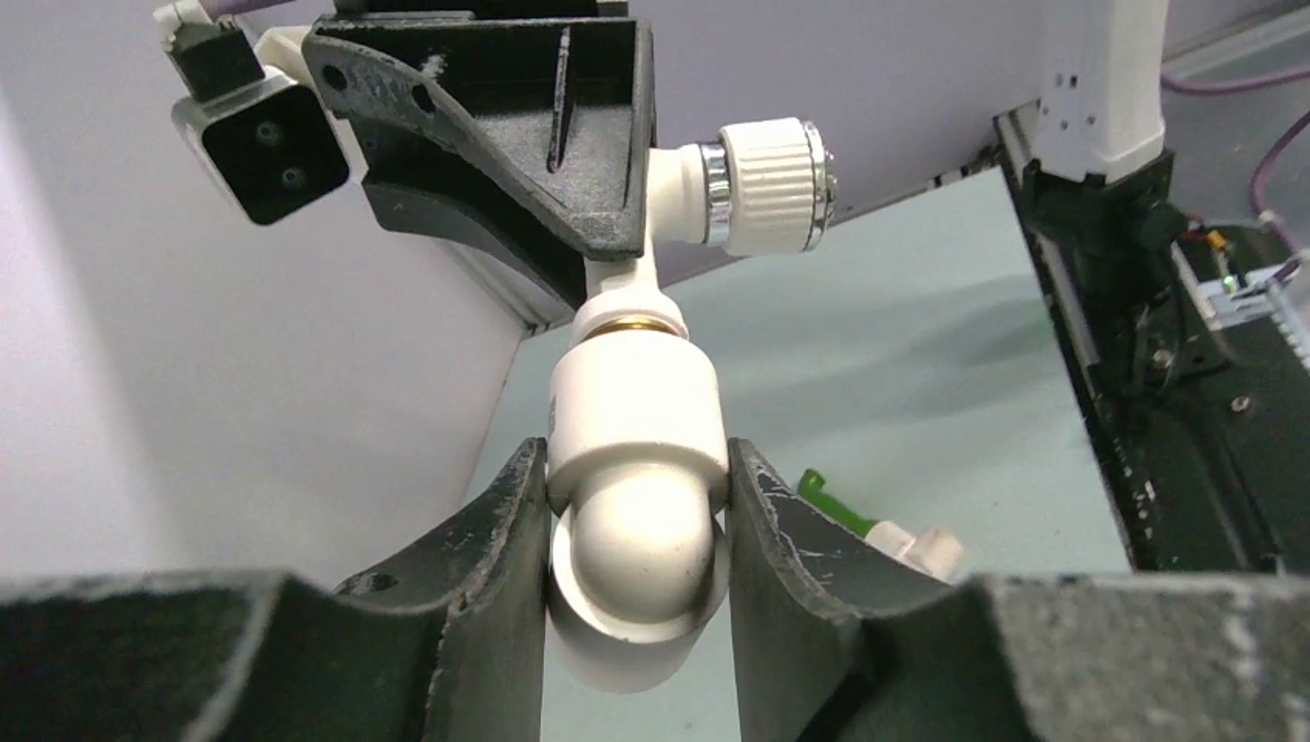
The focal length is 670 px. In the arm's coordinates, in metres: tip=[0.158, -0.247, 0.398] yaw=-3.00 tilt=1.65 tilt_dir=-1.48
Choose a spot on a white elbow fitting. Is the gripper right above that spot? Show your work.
White elbow fitting: pixel (638, 441)
Spot straight below the gripper: (649, 451)
Gap right in the picture ≈ 0.013 m
Gap up in the picture ≈ -0.017 m
Picture right, in the arm's axes = (cos(yaw), sin(yaw)) = (cos(-3.00), sin(-3.00)) = (-0.990, -0.141)
Picture up, in the arm's axes = (-sin(yaw), cos(yaw)) = (0.141, -0.990)
Move = gap right × picture right + gap up × picture up = 0.013 × (-0.990, -0.141) + (-0.017) × (0.141, -0.990) = (-0.015, 0.015) m
Target = tip + move = (0.158, -0.247) + (-0.015, 0.015) = (0.143, -0.232) m
Distance to move = √((-0.015)² + 0.015²) = 0.021 m
Lined up (within 0.02 m)? 0.021 ≥ 0.02, so no
